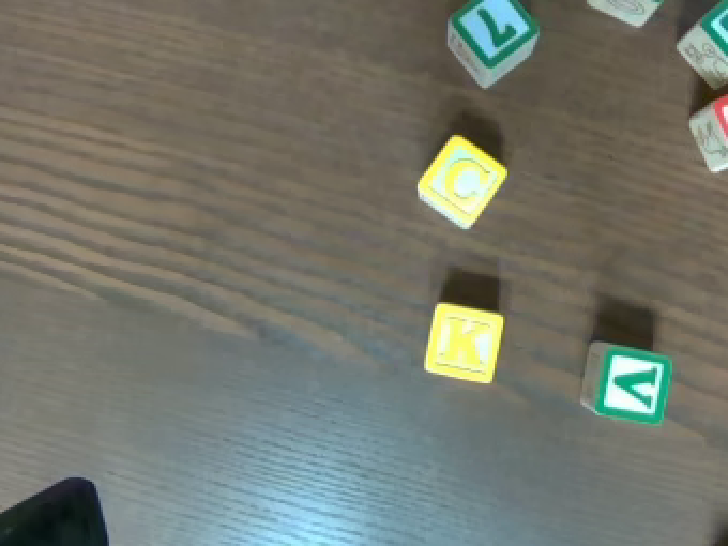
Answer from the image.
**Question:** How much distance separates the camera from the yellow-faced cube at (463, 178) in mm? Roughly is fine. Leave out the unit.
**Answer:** 304

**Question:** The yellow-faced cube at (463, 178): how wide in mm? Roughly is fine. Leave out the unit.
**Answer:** 30

